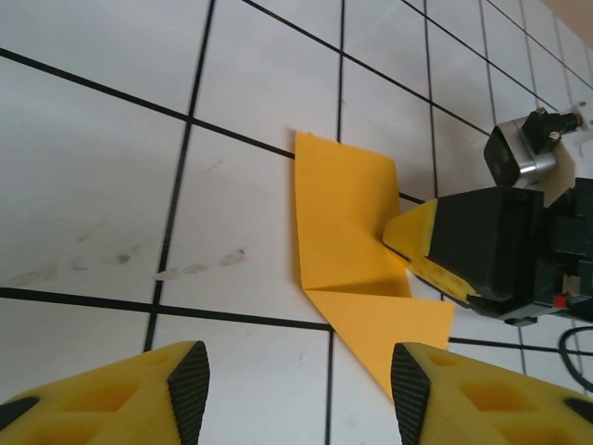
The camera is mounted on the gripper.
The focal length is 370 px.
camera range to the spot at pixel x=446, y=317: 9.0 in
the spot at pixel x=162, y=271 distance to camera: 6.7 in
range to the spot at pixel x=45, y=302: 5.7 in
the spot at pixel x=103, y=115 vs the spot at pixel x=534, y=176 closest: the spot at pixel x=103, y=115
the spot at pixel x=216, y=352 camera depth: 6.9 in
